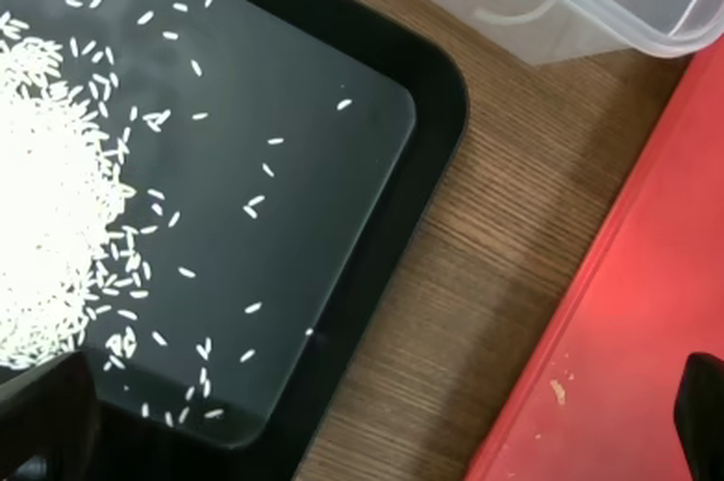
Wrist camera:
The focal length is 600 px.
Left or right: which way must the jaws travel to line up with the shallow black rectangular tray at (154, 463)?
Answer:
left
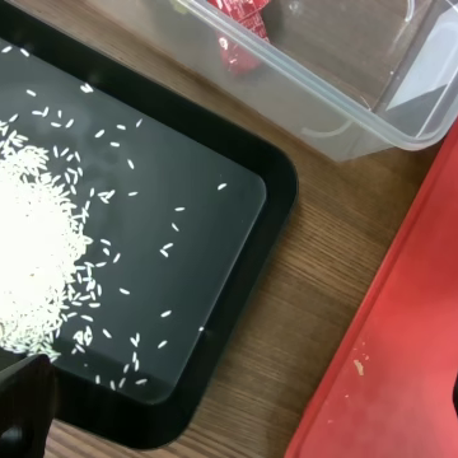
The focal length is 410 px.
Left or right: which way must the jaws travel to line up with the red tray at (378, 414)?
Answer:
right
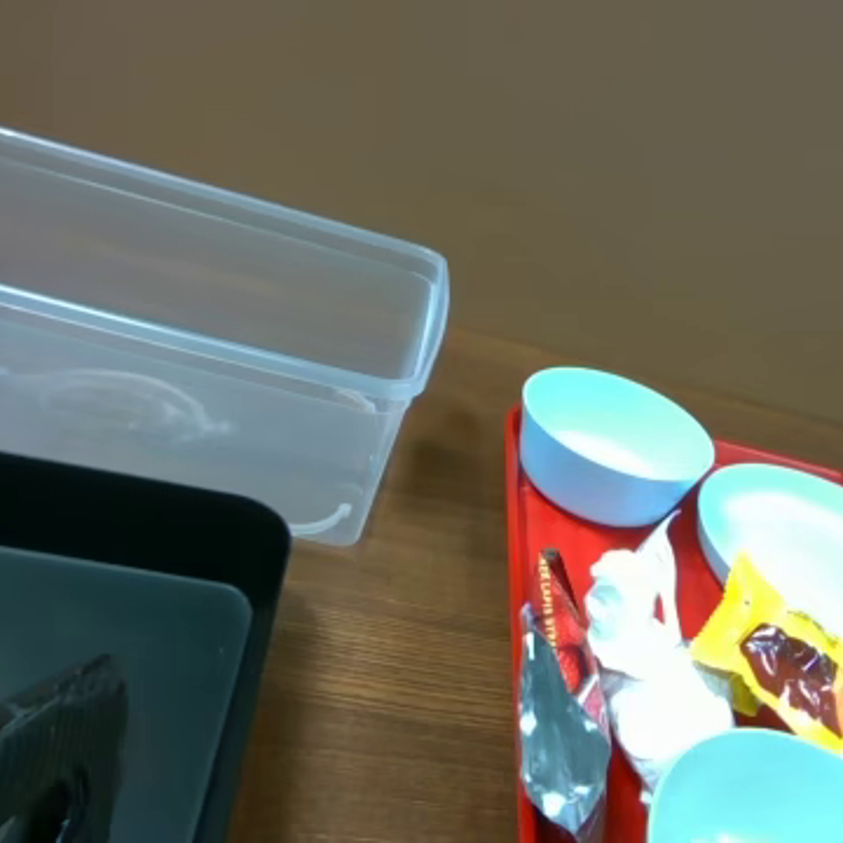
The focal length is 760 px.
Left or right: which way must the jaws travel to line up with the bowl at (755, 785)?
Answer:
right
